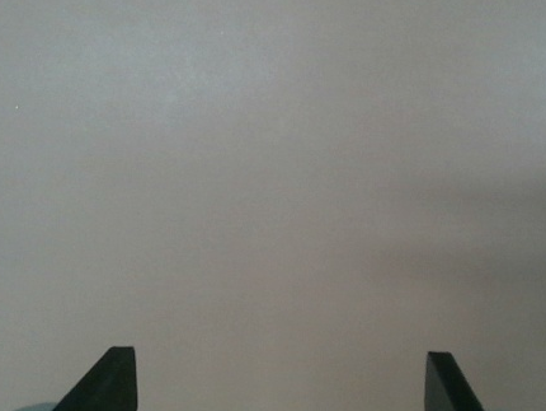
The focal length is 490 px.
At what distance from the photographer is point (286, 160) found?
2.081ft

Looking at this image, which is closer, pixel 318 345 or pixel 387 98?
pixel 387 98

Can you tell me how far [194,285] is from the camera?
0.673 m

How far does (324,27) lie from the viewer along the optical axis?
0.604m

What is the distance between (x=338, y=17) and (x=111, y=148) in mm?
336

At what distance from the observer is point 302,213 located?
2.107 ft

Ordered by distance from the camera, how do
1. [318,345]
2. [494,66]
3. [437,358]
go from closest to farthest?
[437,358] < [494,66] < [318,345]

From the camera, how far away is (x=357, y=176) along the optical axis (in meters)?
0.627

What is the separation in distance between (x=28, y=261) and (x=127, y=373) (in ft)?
2.005

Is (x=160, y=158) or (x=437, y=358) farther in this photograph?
(x=160, y=158)

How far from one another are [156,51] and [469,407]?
0.602 meters

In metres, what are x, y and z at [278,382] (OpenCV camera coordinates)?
(0.009, 0.242, 0.681)

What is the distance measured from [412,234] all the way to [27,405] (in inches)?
23.14

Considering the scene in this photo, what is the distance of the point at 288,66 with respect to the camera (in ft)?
2.021

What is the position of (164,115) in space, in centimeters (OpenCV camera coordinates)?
(-13.8, -11.6, 64.2)

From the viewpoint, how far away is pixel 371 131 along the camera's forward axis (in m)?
0.617

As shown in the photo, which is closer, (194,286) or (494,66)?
(494,66)

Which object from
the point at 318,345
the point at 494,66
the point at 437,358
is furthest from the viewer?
the point at 318,345

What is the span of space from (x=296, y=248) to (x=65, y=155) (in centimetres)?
32.7

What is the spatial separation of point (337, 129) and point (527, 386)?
0.432 metres

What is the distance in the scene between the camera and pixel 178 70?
0.632 meters

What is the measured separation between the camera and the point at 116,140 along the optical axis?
25.75 inches

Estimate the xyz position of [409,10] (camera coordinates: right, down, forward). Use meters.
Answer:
(0.169, -0.240, 0.589)
